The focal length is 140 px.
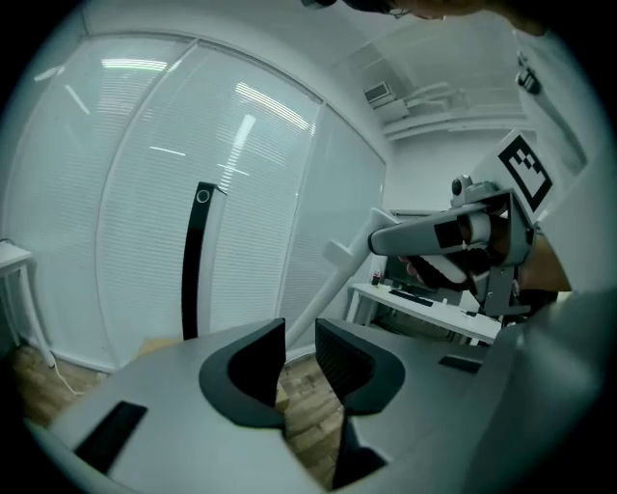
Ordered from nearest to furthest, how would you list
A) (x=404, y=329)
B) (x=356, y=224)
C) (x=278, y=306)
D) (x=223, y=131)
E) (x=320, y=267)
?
1. (x=223, y=131)
2. (x=278, y=306)
3. (x=320, y=267)
4. (x=356, y=224)
5. (x=404, y=329)

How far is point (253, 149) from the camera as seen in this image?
0.759 metres

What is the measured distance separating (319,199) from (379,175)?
3.589ft

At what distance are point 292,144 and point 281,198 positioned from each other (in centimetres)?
41.5

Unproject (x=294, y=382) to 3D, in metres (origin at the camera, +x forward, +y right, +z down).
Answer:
(0.907, -0.098, 1.060)

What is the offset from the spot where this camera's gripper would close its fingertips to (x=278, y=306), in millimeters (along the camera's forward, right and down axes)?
(908, -219, 372)

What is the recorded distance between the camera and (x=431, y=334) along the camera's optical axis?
66.65 inches

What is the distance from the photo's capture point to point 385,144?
1.642 meters

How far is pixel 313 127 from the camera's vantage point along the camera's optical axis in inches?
38.41

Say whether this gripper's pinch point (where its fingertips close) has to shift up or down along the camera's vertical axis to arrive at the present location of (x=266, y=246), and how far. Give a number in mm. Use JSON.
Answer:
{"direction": "up", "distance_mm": 66}

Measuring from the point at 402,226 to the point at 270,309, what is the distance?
3.486 ft

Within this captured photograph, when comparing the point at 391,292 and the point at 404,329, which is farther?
the point at 404,329

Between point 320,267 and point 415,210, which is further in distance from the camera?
point 415,210

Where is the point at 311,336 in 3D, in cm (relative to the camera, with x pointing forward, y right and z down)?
(132.6, 5.0, 87.8)

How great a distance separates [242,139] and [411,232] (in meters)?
0.997

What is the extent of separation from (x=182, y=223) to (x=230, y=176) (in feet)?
1.202

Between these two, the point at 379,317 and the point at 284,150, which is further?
the point at 379,317

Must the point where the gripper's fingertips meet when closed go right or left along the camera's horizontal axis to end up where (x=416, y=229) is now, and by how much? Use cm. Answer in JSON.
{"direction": "right", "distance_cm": 7.9}

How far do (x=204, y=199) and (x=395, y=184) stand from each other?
225.9 centimetres

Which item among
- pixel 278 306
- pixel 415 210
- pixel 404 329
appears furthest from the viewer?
pixel 404 329

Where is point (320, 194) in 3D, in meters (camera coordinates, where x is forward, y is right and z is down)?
(1.116, 0.108, -0.431)

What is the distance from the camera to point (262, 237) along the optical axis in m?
0.896

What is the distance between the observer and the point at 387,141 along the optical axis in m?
1.670

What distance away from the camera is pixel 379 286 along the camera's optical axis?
1.607 m

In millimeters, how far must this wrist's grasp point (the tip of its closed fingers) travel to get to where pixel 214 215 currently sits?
536

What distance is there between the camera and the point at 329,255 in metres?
0.163

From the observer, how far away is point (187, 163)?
0.568 m
